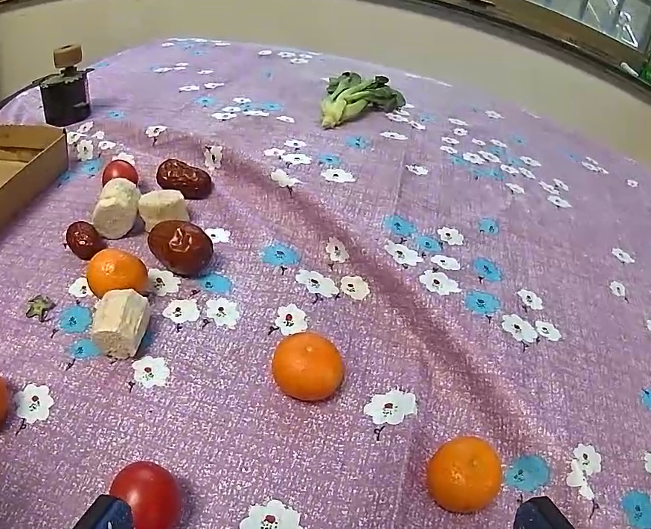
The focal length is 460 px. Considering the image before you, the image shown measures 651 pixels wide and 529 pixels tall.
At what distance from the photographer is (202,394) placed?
0.686ft

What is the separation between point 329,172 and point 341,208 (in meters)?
0.06

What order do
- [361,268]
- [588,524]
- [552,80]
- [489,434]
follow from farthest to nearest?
[552,80] > [361,268] > [489,434] > [588,524]

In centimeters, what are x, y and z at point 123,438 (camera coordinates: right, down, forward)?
(-9.4, 7.6, 18.4)

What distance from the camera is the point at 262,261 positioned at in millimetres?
286

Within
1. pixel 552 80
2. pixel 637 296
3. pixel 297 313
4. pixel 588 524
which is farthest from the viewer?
pixel 552 80

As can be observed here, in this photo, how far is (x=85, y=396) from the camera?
19.8 centimetres

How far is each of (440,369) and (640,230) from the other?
37.5 cm

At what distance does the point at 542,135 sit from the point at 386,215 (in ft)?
1.31

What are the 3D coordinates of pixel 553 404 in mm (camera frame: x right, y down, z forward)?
(132, 74, 231)

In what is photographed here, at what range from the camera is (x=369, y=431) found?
20.4 cm

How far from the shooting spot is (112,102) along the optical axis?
50.8cm

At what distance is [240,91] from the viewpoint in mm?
551

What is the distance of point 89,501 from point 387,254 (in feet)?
0.67

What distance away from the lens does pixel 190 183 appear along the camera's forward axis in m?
0.33

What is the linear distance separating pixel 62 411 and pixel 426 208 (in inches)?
11.82

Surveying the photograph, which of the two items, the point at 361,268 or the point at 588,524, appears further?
the point at 361,268

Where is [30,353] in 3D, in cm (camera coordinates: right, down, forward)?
(-16.3, 4.1, 21.3)

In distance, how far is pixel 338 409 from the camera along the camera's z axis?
213mm

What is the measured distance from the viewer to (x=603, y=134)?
117.7 centimetres

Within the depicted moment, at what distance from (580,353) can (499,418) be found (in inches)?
4.16

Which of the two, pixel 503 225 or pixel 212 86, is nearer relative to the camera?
pixel 503 225
